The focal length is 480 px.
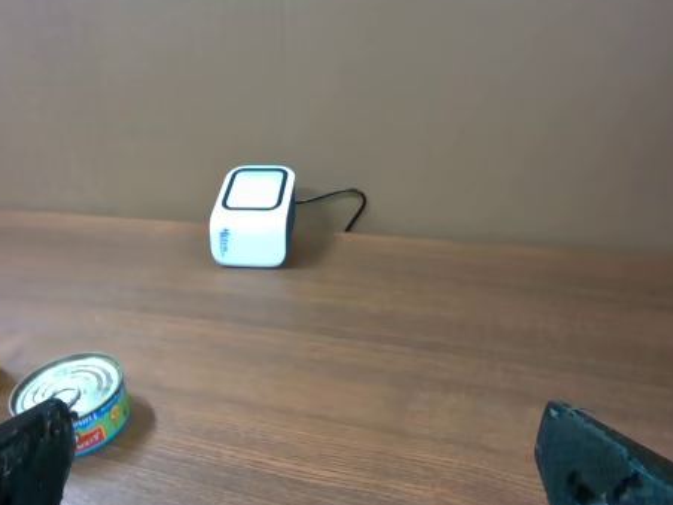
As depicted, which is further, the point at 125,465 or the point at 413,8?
the point at 413,8

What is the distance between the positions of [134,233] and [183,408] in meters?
0.38

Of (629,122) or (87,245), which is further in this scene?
(87,245)

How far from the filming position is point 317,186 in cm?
64.8

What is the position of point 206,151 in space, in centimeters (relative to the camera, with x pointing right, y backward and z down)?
(-18.0, -65.5, -14.0)

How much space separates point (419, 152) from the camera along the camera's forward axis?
60.4 centimetres

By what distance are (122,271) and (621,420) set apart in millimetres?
500

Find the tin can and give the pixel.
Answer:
(73, 401)

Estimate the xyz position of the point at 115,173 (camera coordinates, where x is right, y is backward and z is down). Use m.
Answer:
(-0.330, -0.697, -0.118)

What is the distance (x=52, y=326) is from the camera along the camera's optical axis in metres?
0.45

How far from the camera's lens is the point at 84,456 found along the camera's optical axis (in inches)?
12.18

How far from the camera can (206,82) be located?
61.4 cm

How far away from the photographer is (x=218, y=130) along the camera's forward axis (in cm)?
63.9

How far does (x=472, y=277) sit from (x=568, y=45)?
26.8 centimetres

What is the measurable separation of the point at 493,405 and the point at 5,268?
564mm

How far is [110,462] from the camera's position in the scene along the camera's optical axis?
1.006 feet

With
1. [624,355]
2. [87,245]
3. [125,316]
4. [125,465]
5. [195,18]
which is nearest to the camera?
[125,465]

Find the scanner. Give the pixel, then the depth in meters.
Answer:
(253, 215), 0.542 meters

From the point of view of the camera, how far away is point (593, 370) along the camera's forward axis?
0.40 m
